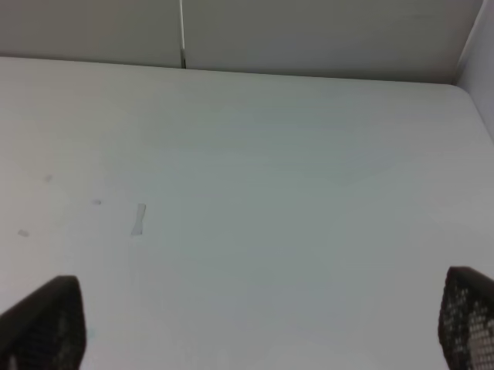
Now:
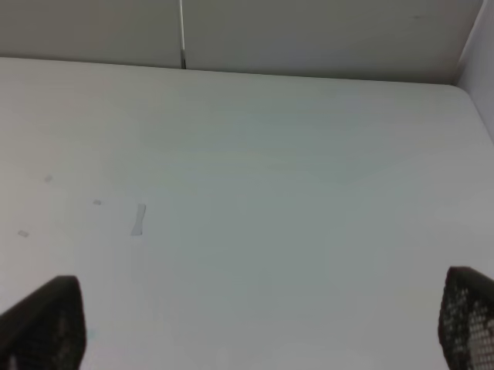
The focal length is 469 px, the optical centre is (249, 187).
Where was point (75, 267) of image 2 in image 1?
[74, 267]
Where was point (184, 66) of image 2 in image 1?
[183, 66]
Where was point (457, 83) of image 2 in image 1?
[457, 83]
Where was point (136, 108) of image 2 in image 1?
[135, 107]
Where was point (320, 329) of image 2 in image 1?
[320, 329]
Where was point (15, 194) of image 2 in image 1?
[14, 194]
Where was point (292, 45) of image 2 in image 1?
[292, 45]
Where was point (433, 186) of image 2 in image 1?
[433, 186]
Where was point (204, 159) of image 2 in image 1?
[204, 158]
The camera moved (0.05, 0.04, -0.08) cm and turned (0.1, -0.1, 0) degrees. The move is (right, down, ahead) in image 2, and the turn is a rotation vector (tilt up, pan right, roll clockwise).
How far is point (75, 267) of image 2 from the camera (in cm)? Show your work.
Same point in image 1: (74, 267)
Lens distortion: small
Corrected for the turn = (74, 267) rotated by (-0.1, 0.1, 0) degrees = (75, 268)
Parallax in y = 268 - 267 = 1 px, too small to triangulate
Estimated depth ~ 43.9 cm
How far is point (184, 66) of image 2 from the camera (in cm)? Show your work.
Same point in image 1: (183, 66)
Lens distortion: small
Corrected for the turn = (183, 66) rotated by (-0.1, 0.1, 0) degrees = (184, 67)
Parallax in y = 67 - 66 = 1 px, too small to triangulate
Estimated depth ~ 77.6 cm
